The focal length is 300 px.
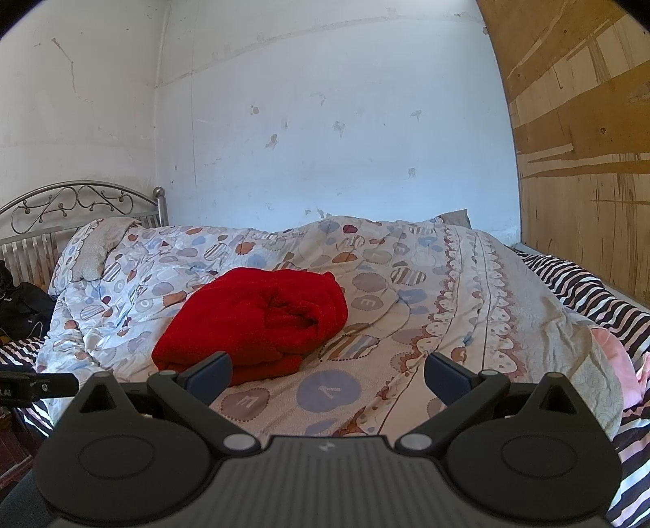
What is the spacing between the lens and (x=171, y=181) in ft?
6.125

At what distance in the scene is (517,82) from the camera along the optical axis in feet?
3.335

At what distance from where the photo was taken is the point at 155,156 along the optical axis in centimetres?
184.8

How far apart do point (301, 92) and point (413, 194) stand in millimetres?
889

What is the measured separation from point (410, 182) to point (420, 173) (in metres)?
0.077

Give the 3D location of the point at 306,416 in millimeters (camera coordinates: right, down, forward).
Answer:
(-21, 125, 261)

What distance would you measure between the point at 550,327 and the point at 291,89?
5.811 feet

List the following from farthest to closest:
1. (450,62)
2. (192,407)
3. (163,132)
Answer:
(163,132) → (450,62) → (192,407)

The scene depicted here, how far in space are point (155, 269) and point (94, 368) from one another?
406 millimetres

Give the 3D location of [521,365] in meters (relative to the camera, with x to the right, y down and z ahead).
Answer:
(0.189, 0.082, 0.245)

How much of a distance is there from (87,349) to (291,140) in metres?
1.509

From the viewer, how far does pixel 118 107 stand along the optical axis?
1.419m

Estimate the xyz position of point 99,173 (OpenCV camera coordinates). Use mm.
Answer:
(-1420, -679, 1379)

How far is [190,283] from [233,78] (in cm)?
160.4

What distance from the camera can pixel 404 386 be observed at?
266 mm

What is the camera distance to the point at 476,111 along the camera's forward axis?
4.292 ft

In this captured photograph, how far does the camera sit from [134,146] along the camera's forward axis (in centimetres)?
163.4

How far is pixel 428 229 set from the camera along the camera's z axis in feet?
2.842

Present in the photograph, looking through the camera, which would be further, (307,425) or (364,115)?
(364,115)

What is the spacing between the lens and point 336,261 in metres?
0.714

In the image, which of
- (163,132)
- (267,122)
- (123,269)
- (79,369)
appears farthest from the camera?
(163,132)

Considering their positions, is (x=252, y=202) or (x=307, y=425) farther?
(x=252, y=202)

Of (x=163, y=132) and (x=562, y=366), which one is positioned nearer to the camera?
(x=562, y=366)
